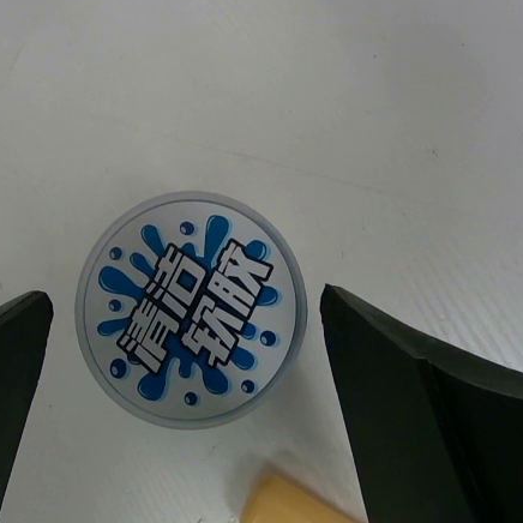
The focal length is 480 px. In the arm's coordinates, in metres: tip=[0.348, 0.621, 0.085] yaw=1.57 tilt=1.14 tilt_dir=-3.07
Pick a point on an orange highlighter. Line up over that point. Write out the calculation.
Orange highlighter: at (277, 502)
Going straight down, the gripper lands at: (185, 299)
Error right in the image ≈ 0.025 m
Error up in the image ≈ -0.066 m
Image right, in the arm's axes = (cos(yaw), sin(yaw)) = (cos(1.57), sin(1.57)) = (0.001, 1.000)
Image up, in the arm's axes = (-sin(yaw), cos(yaw)) = (-1.000, 0.001)
Move = error right × image right + error up × image up = 0.025 × (0.001, 1.000) + (-0.066) × (-1.000, 0.001) = (0.066, 0.025) m
Goal = tip + move = (0.348, 0.621) + (0.066, 0.025) = (0.414, 0.646) m
Distance to move = √(0.066² + 0.025²) = 0.071 m
Lined up to begin with (within 0.02 m)? 0.071 ≥ 0.02, so no
